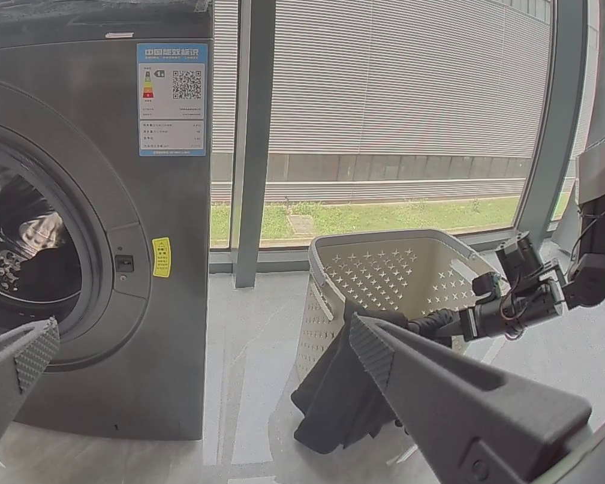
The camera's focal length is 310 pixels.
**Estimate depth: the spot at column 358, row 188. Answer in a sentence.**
I'd estimate 1.130 meters.

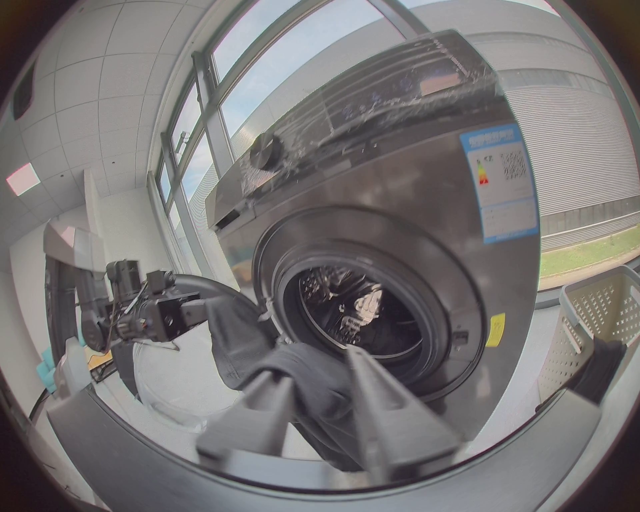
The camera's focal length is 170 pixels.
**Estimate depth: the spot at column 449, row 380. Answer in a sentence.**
I'd estimate 0.209 meters.

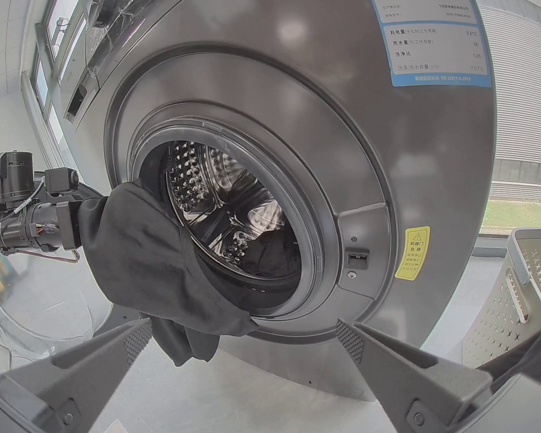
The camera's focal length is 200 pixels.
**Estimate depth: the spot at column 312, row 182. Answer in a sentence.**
I'd estimate 0.159 meters.

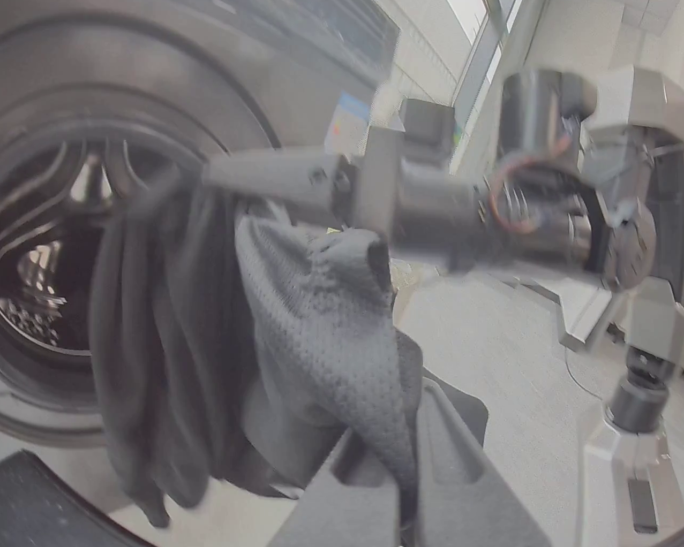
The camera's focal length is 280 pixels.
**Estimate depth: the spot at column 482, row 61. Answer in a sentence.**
I'd estimate 1.427 meters.

